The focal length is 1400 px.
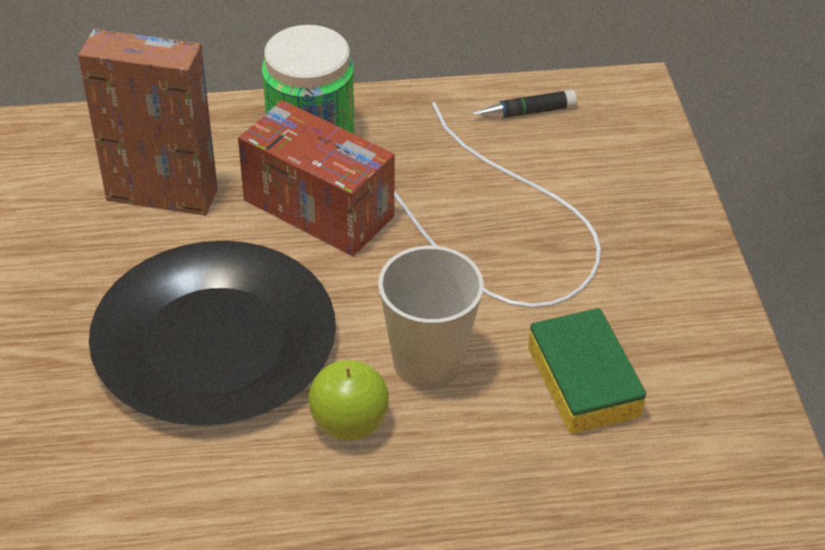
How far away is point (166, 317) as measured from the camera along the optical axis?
3.763ft

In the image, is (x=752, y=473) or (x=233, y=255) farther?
(x=233, y=255)

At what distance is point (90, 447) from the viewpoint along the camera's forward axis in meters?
1.061

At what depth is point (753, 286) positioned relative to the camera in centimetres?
118.8

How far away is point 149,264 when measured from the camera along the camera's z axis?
3.843 ft

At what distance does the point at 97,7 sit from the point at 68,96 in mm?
290

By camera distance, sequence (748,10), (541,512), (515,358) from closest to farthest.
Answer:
(541,512) < (515,358) < (748,10)

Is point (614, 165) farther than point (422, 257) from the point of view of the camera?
Yes

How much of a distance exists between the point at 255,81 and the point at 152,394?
1.724 metres

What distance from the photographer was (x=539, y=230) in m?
1.230

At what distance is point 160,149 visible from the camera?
118.6cm

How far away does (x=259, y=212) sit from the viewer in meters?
1.239

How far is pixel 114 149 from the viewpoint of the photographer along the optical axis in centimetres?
119.6

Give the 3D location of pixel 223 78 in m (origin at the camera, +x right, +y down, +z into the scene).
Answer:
(-0.369, -0.385, 2.742)

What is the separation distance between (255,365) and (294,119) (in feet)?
0.756

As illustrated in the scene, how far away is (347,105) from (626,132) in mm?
270

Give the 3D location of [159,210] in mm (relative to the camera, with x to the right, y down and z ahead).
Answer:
(-224, -57, 1239)
